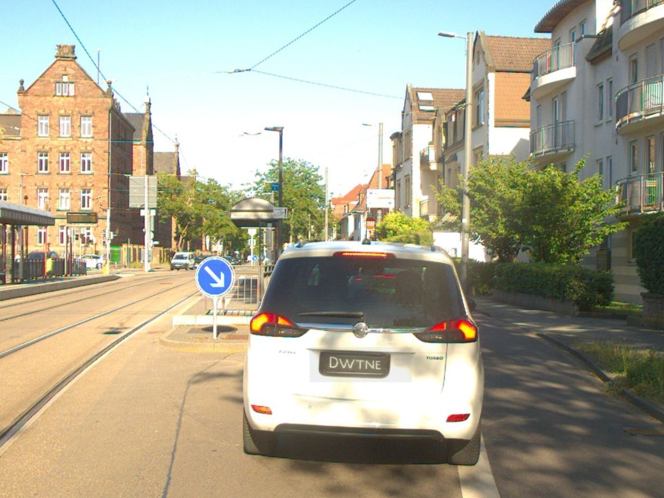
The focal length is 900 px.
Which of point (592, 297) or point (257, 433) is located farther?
point (592, 297)

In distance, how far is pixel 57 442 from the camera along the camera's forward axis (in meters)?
7.31

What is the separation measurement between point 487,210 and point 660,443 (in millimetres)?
27600

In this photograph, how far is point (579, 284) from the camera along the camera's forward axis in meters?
23.6

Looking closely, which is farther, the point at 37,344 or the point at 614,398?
the point at 37,344

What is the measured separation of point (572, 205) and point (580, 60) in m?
8.66

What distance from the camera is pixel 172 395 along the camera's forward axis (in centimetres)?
973

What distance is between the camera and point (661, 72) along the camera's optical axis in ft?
92.1

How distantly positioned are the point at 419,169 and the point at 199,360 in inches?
2179

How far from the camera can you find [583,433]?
26.9 feet

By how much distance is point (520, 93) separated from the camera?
5010 centimetres

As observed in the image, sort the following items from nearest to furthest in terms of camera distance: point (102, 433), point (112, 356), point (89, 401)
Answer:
point (102, 433), point (89, 401), point (112, 356)

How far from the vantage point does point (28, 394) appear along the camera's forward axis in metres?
9.77

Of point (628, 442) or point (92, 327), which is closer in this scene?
point (628, 442)

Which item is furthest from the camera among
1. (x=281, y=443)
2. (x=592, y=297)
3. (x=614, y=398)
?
(x=592, y=297)

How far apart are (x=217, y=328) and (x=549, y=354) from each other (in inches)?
239

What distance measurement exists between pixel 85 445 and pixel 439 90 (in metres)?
64.6

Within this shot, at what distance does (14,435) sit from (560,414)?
5.27 meters

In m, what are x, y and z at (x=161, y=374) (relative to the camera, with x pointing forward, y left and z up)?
(11.47, 2.19, -1.52)

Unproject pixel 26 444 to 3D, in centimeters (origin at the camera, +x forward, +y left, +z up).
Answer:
(729, 249, -152)

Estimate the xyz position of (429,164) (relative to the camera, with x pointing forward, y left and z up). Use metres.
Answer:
(64.13, -6.98, 5.75)

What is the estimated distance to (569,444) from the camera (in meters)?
7.67

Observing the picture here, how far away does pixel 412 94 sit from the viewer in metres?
69.2
